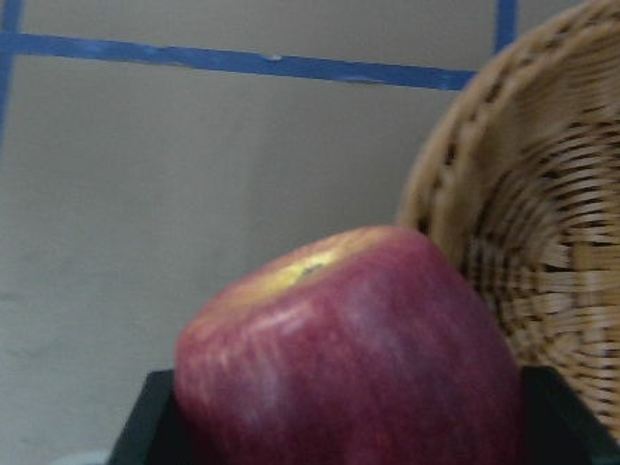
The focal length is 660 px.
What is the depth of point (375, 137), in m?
0.31
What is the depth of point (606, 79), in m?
0.27
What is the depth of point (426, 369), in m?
0.13
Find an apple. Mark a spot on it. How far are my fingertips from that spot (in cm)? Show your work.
Where the fingertips would meet: pixel (349, 393), depth ≈ 16.0 cm
Apple: pixel (350, 369), depth ≈ 12.5 cm
Forward = object depth - fingertip depth = 12.5 - 16.0 = -3.5 cm
Right of the fingertips ≈ -0.2 cm
Down from the fingertips ≈ -1.7 cm
Total distance = √(forward² + right² + down²) = √((-3.5)² + (-0.2)² + (-1.7)²) = 3.9 cm
